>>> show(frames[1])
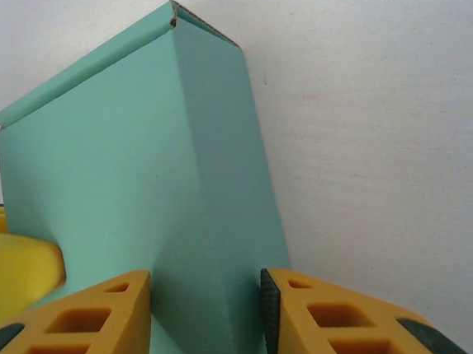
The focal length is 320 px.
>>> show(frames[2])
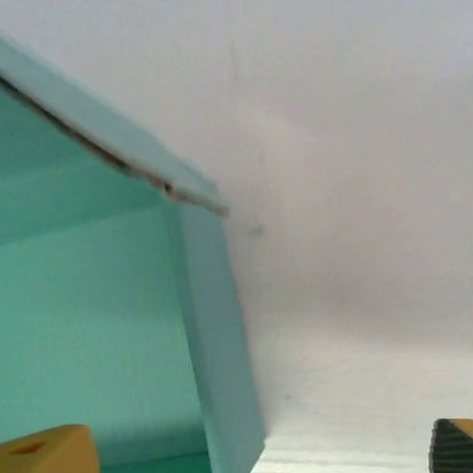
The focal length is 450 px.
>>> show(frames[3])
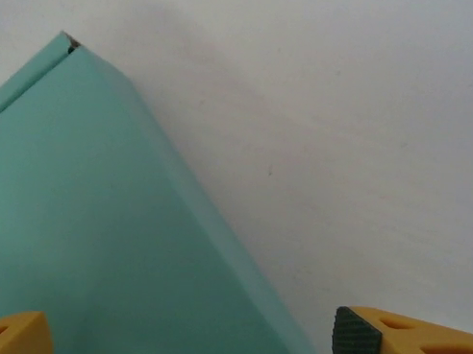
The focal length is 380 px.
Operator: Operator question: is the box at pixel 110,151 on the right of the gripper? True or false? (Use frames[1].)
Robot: false
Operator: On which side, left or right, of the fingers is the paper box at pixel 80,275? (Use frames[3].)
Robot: left
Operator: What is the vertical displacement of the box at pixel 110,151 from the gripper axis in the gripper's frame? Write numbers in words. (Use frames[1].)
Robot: up thirty-five millimetres
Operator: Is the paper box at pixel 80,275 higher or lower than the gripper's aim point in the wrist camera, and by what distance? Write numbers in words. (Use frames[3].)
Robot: up seven millimetres
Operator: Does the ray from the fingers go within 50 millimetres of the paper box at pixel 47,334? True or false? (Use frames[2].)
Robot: false
